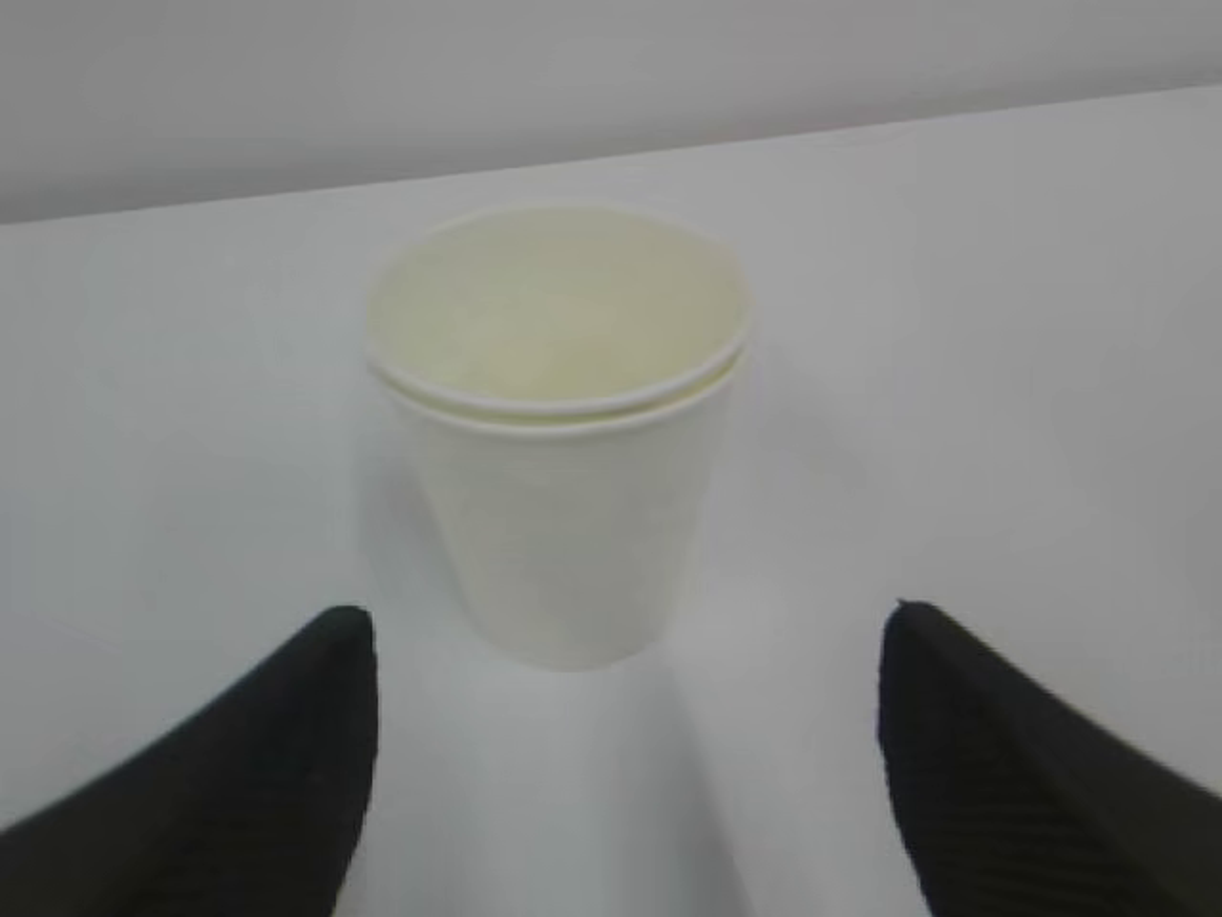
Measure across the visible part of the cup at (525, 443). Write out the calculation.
Real size ≈ 9.9 cm
Endpoints: (477, 629), (587, 206)
Size in pixels = √((587 - 477)² + (629 - 206)²) = 437 px
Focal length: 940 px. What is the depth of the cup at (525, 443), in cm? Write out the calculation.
Distance = focal length × real size / size in pixels = 940 × 9.9 / 437 = 21.3 cm
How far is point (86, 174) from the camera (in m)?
0.384
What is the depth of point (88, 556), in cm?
24.1
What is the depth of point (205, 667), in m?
0.216
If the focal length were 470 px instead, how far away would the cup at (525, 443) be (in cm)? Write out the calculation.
Distance = focal length × real size / size in pixels = 470 × 9.9 / 437 = 10.6 cm
